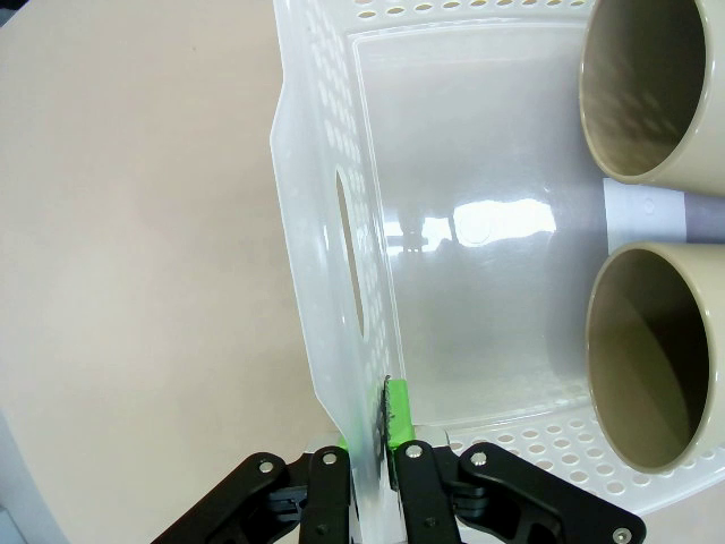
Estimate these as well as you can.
The white perforated plastic basket near x=340, y=285 appears at a camera distance of 103 mm.
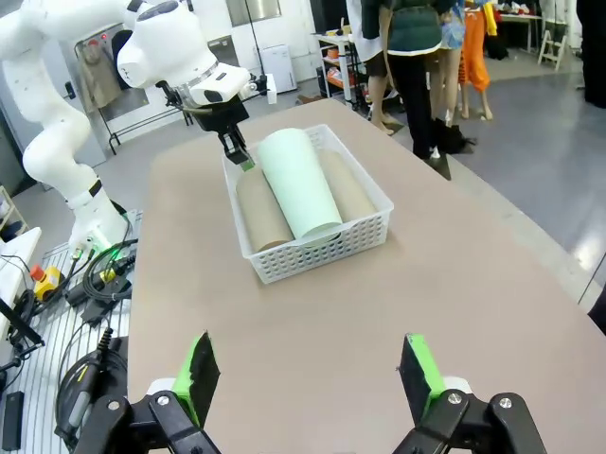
The pale mint green cup near x=298, y=183 appears at a camera distance of 443 mm.
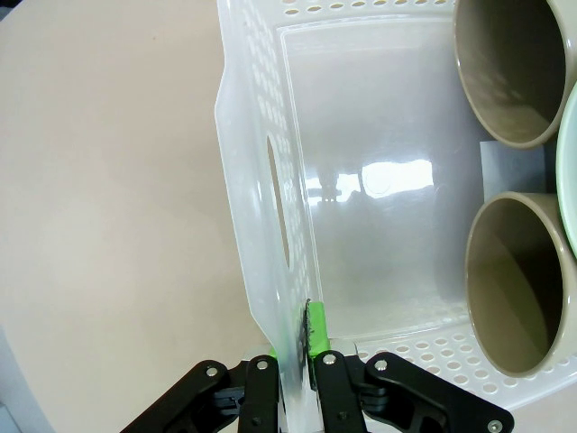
The spot at x=68, y=269 appears at a camera distance of 244 mm.
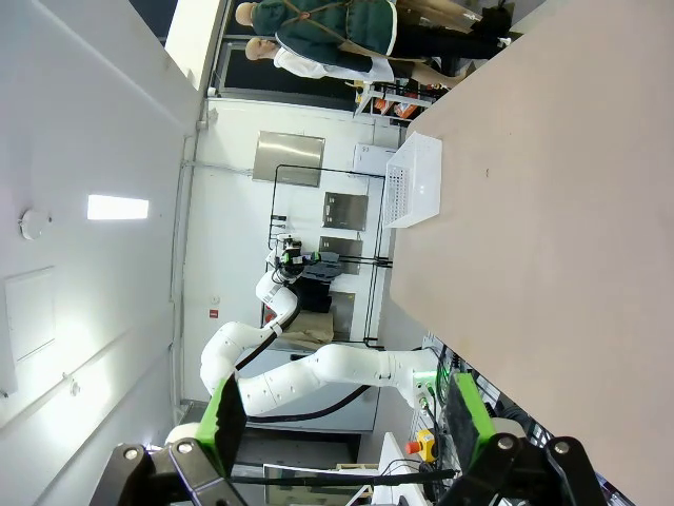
The spot at x=137, y=275 appears at a camera distance of 3031 mm.
